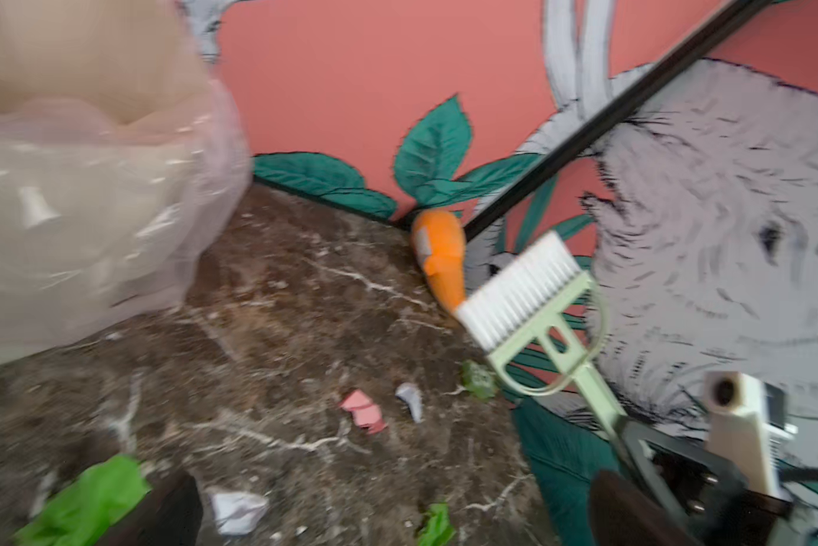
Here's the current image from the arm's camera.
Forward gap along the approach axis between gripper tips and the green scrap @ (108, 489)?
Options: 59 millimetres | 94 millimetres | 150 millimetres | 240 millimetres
150 millimetres
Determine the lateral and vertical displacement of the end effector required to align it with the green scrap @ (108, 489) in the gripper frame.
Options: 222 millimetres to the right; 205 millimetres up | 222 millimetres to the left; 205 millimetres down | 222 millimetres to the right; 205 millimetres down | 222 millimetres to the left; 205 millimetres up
222 millimetres to the left; 205 millimetres down
